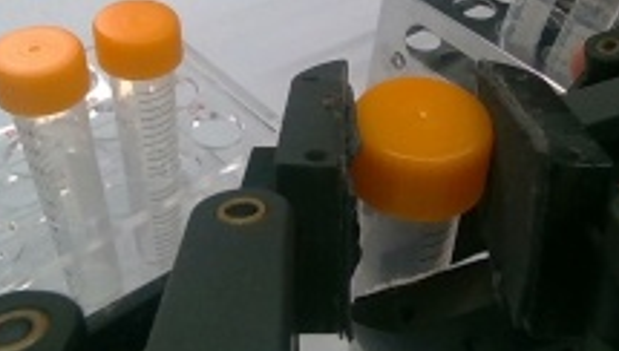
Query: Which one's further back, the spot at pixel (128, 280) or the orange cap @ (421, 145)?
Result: the spot at pixel (128, 280)
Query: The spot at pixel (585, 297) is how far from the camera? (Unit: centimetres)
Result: about 7.9 cm
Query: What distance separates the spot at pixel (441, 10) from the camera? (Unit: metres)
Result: about 0.263 m
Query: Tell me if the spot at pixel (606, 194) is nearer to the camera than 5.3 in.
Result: yep
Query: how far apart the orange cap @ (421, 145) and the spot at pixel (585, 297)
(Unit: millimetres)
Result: about 30 mm
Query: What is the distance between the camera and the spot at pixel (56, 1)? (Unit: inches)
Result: about 14.6 in
